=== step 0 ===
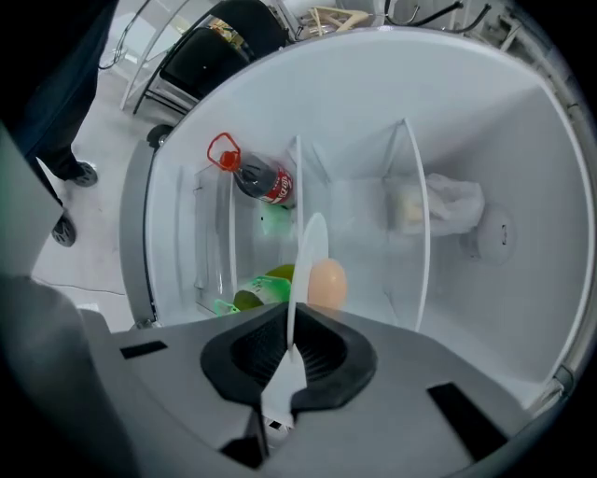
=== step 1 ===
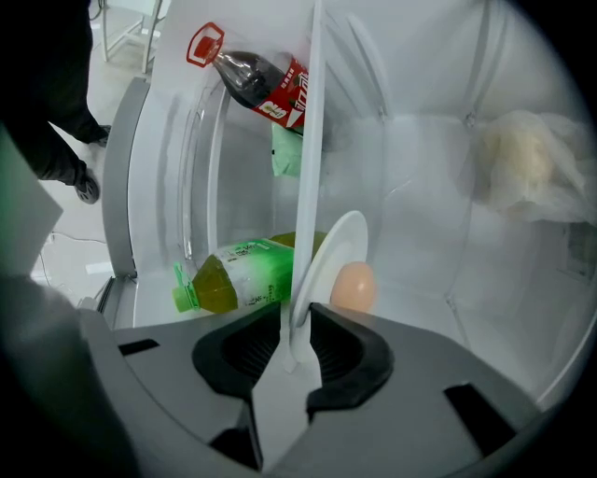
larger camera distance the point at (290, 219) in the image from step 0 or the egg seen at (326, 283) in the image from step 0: point at (290, 219) in the image from step 0
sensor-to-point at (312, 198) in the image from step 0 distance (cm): 51.5
